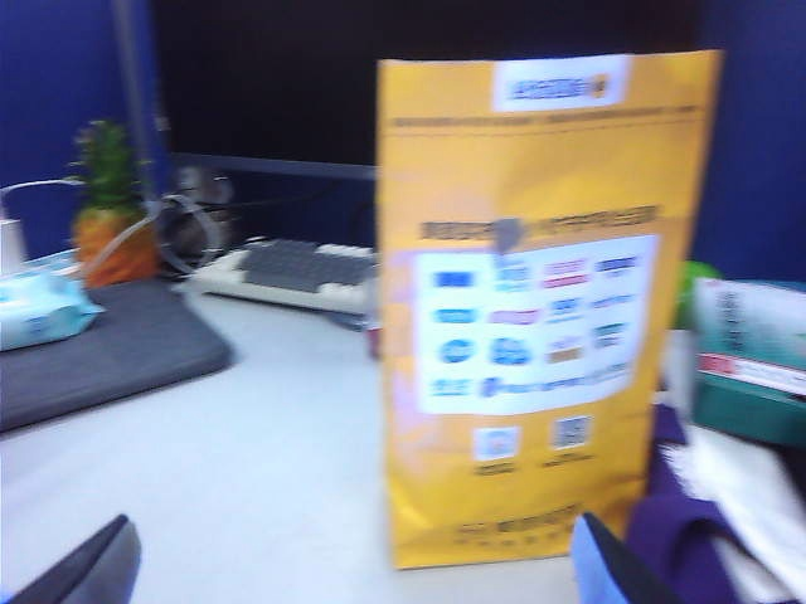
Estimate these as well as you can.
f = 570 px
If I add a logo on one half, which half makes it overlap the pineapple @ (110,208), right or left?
left

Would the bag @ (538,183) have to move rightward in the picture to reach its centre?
no

